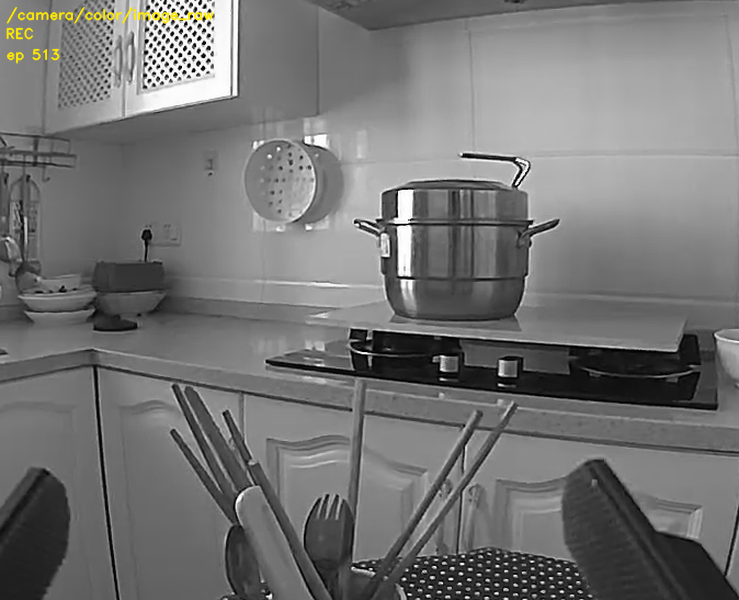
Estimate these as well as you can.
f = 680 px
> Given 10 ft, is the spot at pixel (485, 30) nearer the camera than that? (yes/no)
yes
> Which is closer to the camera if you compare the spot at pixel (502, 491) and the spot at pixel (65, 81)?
I'd say the spot at pixel (502, 491).
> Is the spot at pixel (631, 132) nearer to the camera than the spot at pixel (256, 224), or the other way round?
The spot at pixel (631, 132) is nearer the lens.
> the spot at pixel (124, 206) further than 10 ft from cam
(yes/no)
no
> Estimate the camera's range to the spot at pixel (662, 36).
4.2 ft, roughly.
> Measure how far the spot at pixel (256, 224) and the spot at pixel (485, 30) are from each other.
2.7 ft
